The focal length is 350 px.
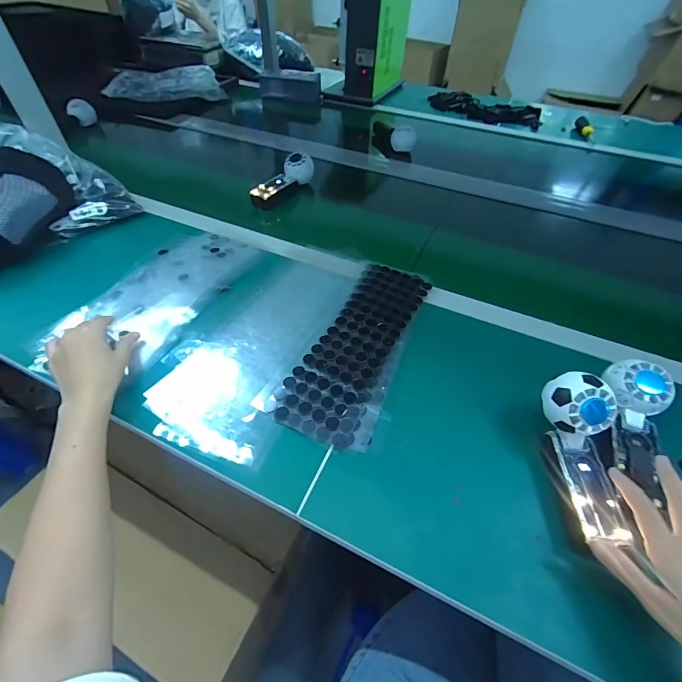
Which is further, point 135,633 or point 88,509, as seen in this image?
point 135,633

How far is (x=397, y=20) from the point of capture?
109.1 centimetres

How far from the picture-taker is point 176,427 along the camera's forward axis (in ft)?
1.293

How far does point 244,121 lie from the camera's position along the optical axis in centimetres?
153.3

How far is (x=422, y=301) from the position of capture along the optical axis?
0.526 metres

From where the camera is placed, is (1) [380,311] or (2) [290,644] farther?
(2) [290,644]

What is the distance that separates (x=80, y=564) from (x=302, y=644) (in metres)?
0.811

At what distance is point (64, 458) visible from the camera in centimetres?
30.9

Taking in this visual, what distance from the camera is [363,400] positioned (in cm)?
40.9

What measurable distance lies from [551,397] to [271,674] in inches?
37.18

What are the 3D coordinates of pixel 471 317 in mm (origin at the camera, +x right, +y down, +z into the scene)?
(192, -34, 509)

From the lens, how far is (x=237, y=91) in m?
1.249

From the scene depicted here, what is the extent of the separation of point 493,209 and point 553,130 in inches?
10.94

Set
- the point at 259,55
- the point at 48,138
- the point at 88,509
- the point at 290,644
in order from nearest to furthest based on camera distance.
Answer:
the point at 88,509 → the point at 48,138 → the point at 290,644 → the point at 259,55

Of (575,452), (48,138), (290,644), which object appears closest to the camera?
(575,452)

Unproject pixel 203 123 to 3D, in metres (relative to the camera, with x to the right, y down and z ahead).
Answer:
(-0.406, -0.642, 1.020)

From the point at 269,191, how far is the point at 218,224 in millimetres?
126

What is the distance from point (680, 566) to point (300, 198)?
0.798m

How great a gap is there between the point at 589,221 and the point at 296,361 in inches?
37.21

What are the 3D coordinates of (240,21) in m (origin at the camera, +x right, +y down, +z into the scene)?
(-0.463, -1.465, 1.586)

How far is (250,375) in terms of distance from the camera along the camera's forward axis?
1.417 feet

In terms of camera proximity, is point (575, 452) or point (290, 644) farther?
point (290, 644)

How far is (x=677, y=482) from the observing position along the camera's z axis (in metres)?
0.300
